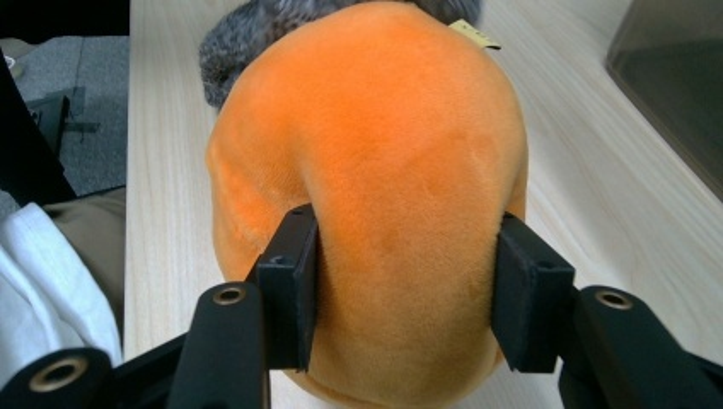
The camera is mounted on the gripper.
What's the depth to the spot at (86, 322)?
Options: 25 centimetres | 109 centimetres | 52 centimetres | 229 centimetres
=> 25 centimetres
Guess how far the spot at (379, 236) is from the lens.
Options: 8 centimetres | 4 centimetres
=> 8 centimetres
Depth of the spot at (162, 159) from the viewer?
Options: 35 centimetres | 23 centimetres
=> 23 centimetres
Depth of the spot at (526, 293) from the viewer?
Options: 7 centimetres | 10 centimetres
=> 7 centimetres
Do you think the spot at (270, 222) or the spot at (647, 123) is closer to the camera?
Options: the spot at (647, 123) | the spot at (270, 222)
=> the spot at (270, 222)
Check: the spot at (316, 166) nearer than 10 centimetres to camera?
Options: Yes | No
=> Yes
